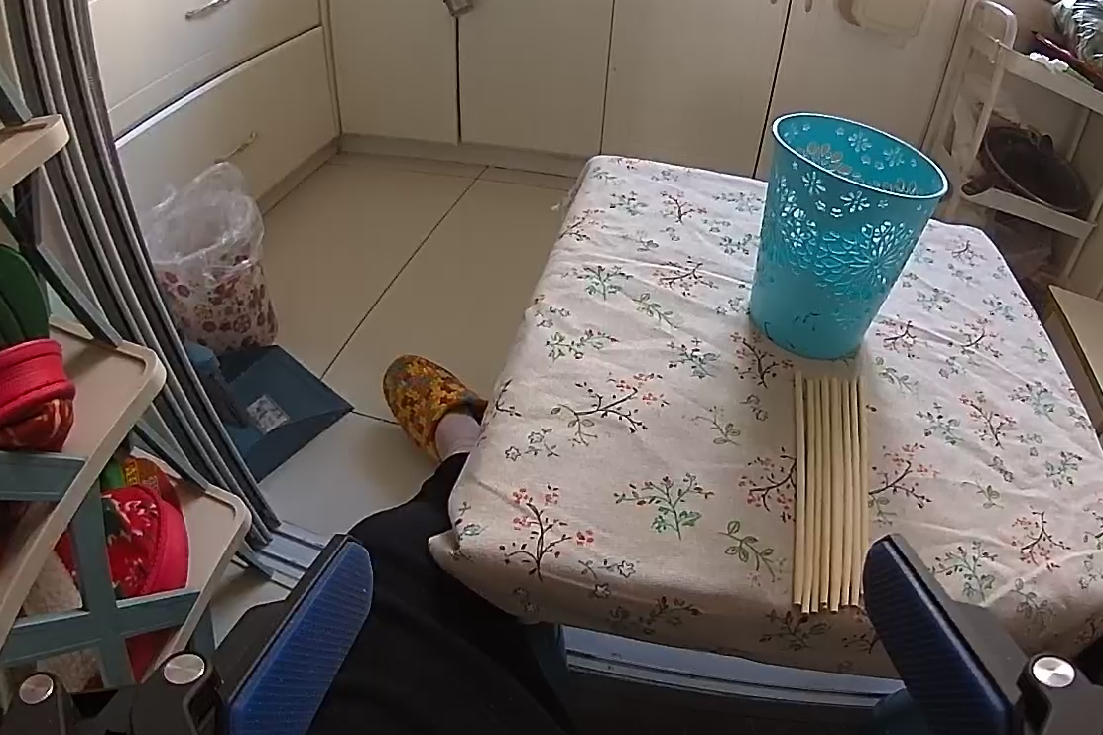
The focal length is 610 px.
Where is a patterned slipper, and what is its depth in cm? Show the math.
Location: (422, 393)
Opposite edges: (401, 426), (453, 374)
Apparent size = sqrt((453 - 401)^2 + (426 - 374)^2) = 74 px
Real size: about 10.9 cm
Distance = focal length * real size / apparent size = 610 * 10.9 / 74 = 89.9 cm
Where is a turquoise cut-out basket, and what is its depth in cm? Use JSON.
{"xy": [852, 196], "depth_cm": 35.6}
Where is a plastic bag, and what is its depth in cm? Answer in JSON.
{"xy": [207, 227], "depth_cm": 80.5}
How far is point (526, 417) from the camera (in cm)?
38.9
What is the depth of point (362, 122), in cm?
144.5
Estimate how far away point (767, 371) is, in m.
0.446
